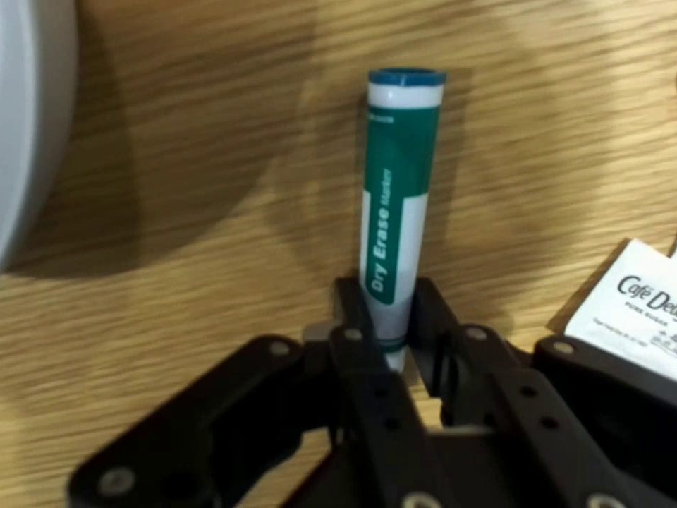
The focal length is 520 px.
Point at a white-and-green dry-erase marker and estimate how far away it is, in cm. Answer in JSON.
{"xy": [405, 89], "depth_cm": 12.3}
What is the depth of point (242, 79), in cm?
14.9
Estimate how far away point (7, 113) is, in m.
0.14
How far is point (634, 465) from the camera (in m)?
0.10
